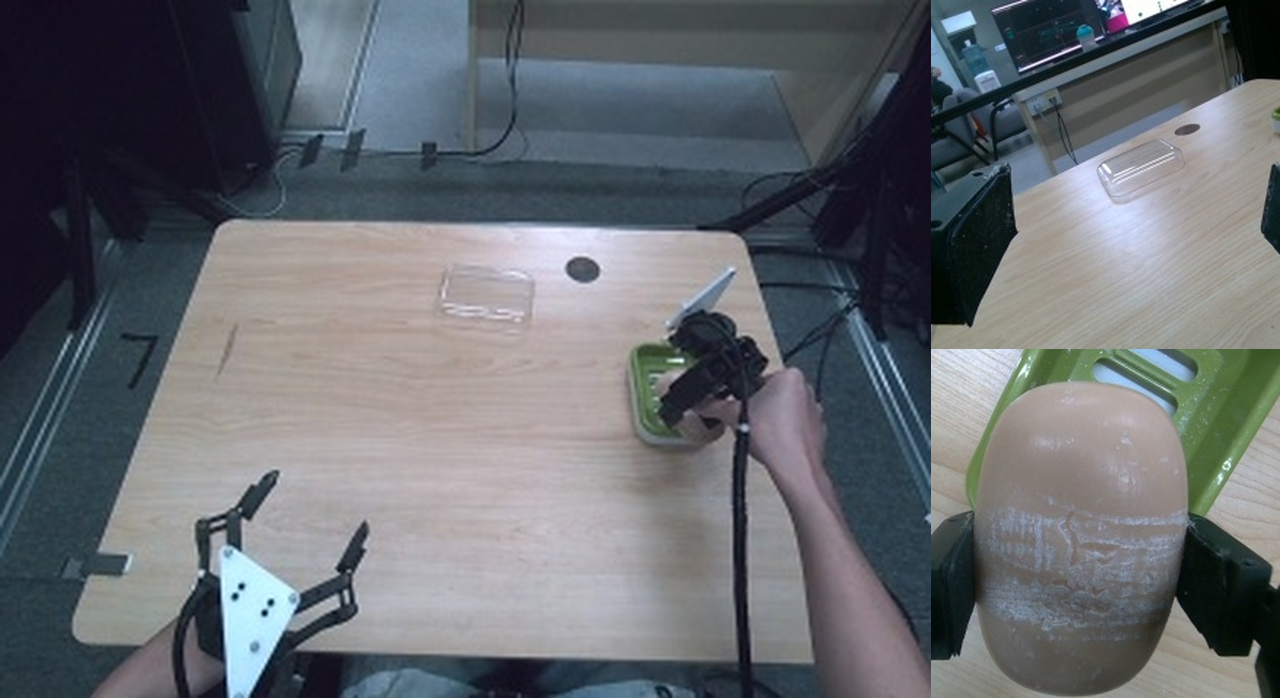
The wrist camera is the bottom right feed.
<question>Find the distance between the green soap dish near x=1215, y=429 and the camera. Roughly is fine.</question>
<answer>15 cm</answer>
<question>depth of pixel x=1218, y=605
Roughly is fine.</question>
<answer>8 cm</answer>
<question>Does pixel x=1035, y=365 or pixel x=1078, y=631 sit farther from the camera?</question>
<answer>pixel x=1035, y=365</answer>
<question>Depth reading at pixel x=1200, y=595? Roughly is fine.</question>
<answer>9 cm</answer>
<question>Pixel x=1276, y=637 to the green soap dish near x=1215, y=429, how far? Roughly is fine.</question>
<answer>10 cm</answer>
